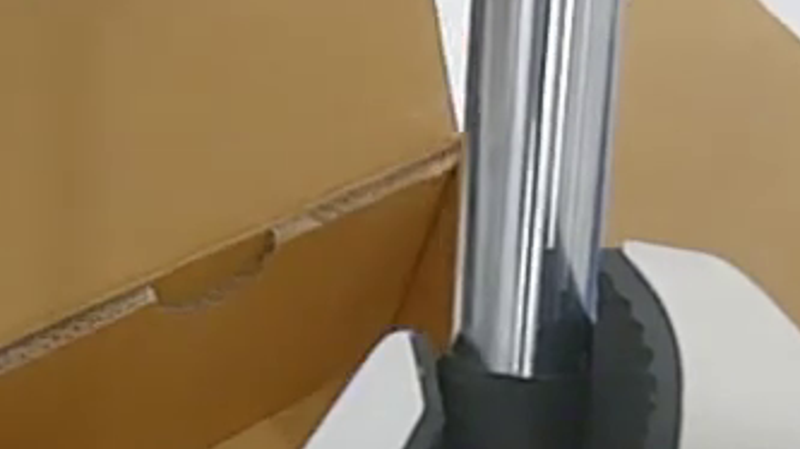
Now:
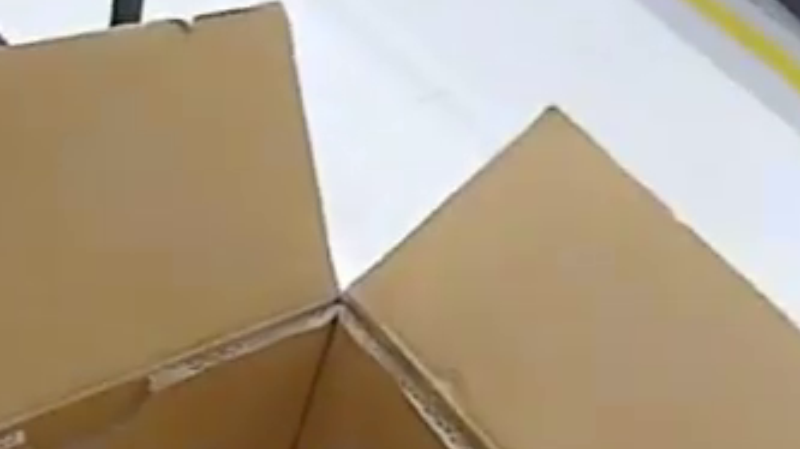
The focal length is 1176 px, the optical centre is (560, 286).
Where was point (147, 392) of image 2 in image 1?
[272, 245]
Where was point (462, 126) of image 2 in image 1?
out of view
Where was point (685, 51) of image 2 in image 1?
out of view
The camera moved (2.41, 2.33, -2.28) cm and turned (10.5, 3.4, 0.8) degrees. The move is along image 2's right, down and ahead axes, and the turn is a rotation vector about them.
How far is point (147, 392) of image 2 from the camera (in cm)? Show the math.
In image 1: (272, 245)
Lens distortion: small
Without the rotation = (272, 245) rotated by (-10.5, -3.4, -0.8) degrees = (194, 468)
Shift in y = 468 − 392 = 76 px
Pixels from centre = 468 − 286 = 182 px
Depth = (focal length × move down − pixels from centre × move ahead) / shift = (1176 × 2.33 − 182 × (-2.28)) / 76 = (2740.08 − (-414.96)) / 76 = 3155.04 / 76 = 41.5 cm
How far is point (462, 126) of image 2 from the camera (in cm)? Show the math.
In image 1: out of view, so can't triangulate
Depth by eye ≈ 185.2 cm
